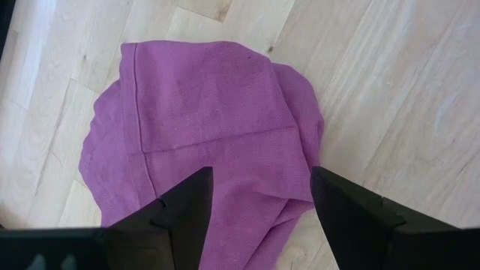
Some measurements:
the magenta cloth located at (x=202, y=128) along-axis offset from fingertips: 6.2 cm.
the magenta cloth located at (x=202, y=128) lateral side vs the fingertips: Left.
